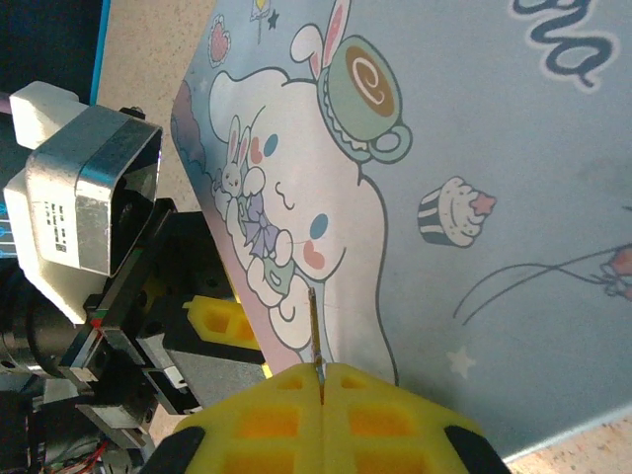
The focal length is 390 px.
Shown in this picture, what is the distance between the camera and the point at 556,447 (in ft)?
0.426

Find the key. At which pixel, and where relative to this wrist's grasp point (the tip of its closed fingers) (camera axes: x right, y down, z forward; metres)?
(314, 324), offset (-0.002, -0.012, 0.011)

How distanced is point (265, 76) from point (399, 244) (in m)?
0.075

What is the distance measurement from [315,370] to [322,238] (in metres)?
0.036

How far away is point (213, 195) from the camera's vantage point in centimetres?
14.7

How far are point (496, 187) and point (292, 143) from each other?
0.062m

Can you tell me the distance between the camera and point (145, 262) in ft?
0.521

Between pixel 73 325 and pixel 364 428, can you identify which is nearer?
pixel 364 428

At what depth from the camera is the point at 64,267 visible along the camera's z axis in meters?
0.133

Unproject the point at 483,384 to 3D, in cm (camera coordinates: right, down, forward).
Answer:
(3.2, 2.8, 7.4)

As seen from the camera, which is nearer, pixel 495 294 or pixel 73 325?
pixel 495 294

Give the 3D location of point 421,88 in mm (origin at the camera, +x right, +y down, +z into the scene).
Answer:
(23, -34, 85)

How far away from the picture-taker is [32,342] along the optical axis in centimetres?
16.2

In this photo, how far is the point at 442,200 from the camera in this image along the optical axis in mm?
81

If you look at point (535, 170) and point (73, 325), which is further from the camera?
point (73, 325)

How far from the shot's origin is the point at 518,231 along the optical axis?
0.230 ft

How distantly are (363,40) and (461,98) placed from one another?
33mm

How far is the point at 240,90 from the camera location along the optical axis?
0.136 m
